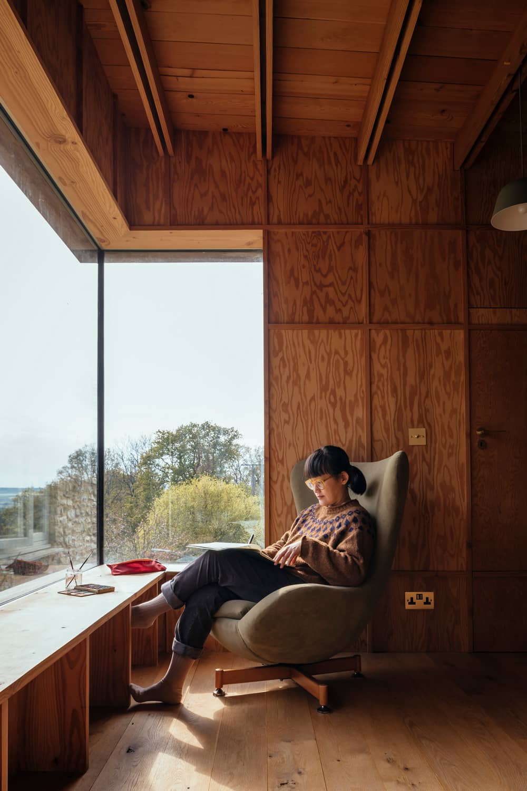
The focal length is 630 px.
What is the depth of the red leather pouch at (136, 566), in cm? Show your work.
Edges: (110, 572), (164, 565)
Actual span ~ 28.4 cm
Span in pixels = sqrt((164 - 110)**2 + (572 - 565)**2) = 54 px
Distance = focal length * actual span / span in pixels = 630 * 28.4 / 54 = 331.3 cm
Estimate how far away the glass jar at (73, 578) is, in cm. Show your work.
Edges: (73, 569), (73, 588)
Actual span ~ 8.0 cm
Span in pixels = 588 - 569 = 19 px
Distance = focal length * actual span / span in pixels = 630 * 8.0 / 19 = 265.3 cm
